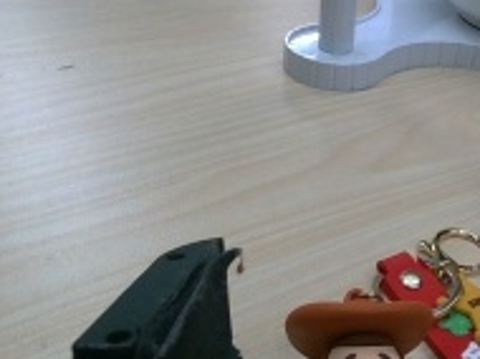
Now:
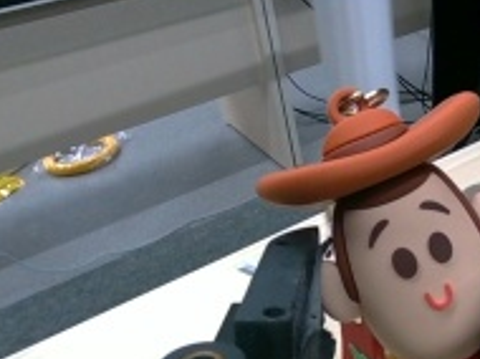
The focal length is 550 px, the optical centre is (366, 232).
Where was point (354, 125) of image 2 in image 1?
moved
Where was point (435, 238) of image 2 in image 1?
moved
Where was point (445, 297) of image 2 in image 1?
moved
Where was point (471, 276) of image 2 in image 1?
moved
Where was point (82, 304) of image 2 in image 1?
out of view
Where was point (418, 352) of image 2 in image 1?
moved
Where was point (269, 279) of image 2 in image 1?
on the gripper
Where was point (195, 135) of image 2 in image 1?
hidden
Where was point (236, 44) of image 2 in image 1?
out of view
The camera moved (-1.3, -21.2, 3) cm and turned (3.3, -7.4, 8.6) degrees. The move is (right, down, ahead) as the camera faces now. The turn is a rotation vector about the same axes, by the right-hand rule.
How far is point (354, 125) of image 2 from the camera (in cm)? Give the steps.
Match in image 1: it moved, so can't triangulate
Estimated depth ≈ 9.7 cm
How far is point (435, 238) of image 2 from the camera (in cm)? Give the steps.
Match in image 1: it moved, so can't triangulate
Estimated depth ≈ 9.0 cm
